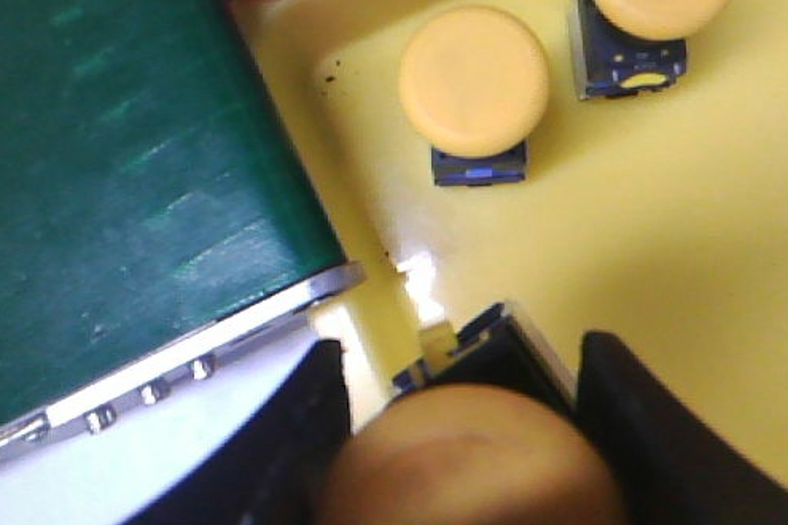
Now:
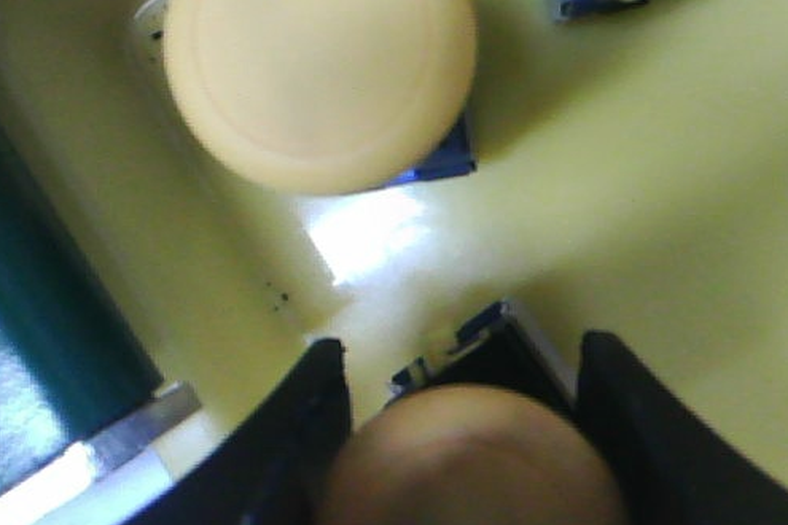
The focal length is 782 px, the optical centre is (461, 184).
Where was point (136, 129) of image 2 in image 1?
[313, 132]
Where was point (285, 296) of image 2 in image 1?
[387, 253]
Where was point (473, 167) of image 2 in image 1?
[522, 178]
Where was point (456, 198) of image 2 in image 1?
[505, 200]
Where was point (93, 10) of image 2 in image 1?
[298, 57]
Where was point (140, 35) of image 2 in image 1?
[318, 77]
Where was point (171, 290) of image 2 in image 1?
[335, 224]
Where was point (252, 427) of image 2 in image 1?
on the gripper
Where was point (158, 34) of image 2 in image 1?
[329, 77]
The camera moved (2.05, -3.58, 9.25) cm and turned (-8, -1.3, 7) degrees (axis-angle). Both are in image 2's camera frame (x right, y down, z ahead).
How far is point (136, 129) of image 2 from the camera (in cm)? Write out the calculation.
Match in image 1: (313, 132)
Lens distortion: small
Corrected for the turn = (313, 132) rotated by (8, 1.3, -7) degrees = (317, 39)
Shift in x = 317 - 136 = 181 px
Pixels from centre = 317 - 461 = -144 px
Depth = (focal length × move right - pixels from centre × move ahead) / shift = (782 × 2.05 - (-144) × 9.25) / 181 = (1603.1 - (-1332)) / 181 = 2935.1 / 181 = 16.2 cm
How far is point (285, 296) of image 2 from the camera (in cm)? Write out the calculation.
Match in image 1: (387, 253)
Lens distortion: small
Corrected for the turn = (387, 253) rotated by (8, 1.3, -7) degrees = (407, 151)
Shift in y = 151 - 296 = -145 px
Pixels from centre = 151 - 184 = -33 px
Depth = (focal length × move down - pixels from centre × move ahead) / shift = (782 × (-3.58) - (-33) × 9.25) / (-145) = (-2799.56 - (-305.25)) / (-145) = -2494.31 / (-145) = 17.2 cm
